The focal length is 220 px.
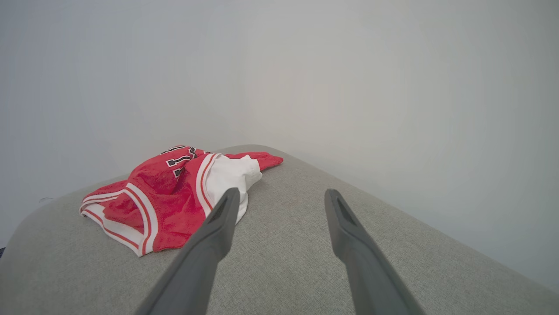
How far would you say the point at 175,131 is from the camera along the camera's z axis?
904mm

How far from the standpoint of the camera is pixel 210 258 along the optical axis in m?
0.08

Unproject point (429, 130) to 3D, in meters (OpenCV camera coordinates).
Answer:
(0.290, -0.050, 0.406)

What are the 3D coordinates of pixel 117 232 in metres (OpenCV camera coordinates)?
(-0.213, 0.101, 0.278)

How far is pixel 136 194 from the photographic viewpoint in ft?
0.95

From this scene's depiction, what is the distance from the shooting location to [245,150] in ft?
1.77

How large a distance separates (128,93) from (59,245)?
0.64 metres

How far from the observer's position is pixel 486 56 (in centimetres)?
30.5

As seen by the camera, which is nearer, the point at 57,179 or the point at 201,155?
the point at 201,155

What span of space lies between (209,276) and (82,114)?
0.90 m

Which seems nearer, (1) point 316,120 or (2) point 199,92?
(1) point 316,120

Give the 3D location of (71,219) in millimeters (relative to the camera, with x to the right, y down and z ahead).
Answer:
(-313, 96, 311)

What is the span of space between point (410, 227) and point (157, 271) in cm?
34.6

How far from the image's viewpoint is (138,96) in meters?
0.78

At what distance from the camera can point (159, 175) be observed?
31.8 centimetres

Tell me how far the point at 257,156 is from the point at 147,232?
0.26 meters

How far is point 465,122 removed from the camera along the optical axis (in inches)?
14.03

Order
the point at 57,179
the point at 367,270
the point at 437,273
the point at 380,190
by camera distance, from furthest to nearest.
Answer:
the point at 57,179 > the point at 380,190 > the point at 437,273 > the point at 367,270

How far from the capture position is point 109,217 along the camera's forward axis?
0.907ft

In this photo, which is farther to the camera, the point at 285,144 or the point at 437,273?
the point at 285,144

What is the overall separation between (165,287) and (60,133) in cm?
91.9

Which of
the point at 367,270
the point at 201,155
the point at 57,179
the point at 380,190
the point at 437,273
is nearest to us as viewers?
the point at 367,270
